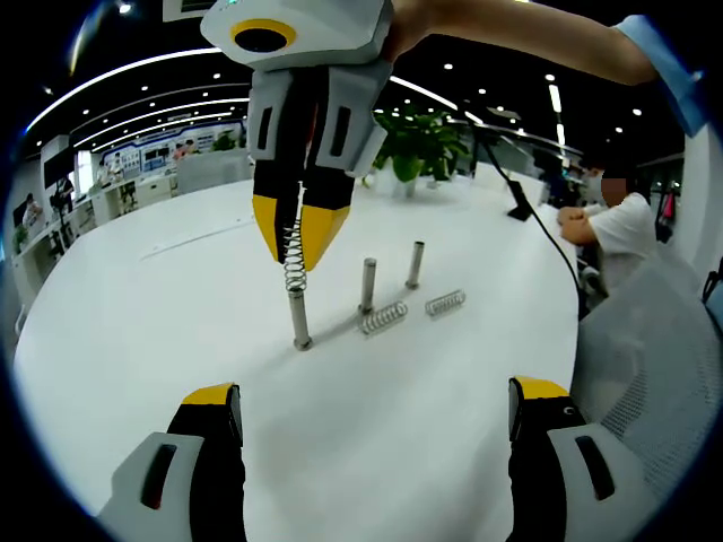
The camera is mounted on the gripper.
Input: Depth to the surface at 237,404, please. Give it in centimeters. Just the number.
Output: 8.7
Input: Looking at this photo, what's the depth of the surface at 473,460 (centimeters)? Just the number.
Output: 11.6
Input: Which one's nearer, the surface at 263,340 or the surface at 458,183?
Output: surface at 263,340
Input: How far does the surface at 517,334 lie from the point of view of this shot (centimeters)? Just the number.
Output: 22.9
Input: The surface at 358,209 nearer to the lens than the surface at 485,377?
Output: Nope
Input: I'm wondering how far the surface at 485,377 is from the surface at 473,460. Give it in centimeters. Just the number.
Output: 8.0
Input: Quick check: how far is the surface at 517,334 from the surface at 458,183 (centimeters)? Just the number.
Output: 122.0
